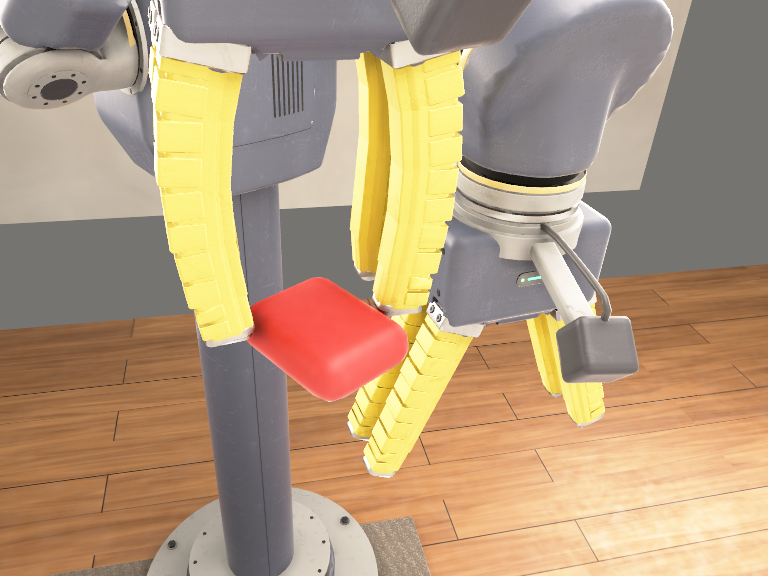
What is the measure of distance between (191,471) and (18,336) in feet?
3.176

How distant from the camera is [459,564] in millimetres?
1610

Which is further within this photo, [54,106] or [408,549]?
[408,549]

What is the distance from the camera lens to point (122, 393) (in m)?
2.079

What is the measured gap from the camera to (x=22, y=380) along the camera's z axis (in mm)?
2109

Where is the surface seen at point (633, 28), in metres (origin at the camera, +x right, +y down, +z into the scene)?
(0.097, -0.101, 0.251)

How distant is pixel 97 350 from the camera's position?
225.8 centimetres

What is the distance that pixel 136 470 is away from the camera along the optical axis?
5.953ft

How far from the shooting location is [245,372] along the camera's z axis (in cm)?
108.5

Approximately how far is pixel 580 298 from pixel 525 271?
0.043 meters

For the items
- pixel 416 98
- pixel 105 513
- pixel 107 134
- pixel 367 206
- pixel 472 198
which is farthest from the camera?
pixel 107 134

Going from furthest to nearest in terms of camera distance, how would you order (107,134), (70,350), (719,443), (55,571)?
(107,134), (70,350), (719,443), (55,571)

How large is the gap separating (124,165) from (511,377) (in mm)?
2023

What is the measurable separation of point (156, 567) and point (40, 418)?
73.3cm

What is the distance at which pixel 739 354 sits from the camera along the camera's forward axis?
7.927 ft

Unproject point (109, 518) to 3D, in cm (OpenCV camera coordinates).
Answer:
(-71.5, 60.1, 167.6)

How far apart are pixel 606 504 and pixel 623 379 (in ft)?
1.933

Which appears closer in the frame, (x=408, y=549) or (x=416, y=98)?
(x=416, y=98)

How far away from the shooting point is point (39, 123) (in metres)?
2.821

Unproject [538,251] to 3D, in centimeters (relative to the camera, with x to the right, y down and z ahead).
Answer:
(7.1, -1.7, 29.8)

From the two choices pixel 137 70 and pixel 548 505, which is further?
pixel 548 505

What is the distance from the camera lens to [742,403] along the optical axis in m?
2.180

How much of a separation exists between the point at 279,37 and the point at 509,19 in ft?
0.263
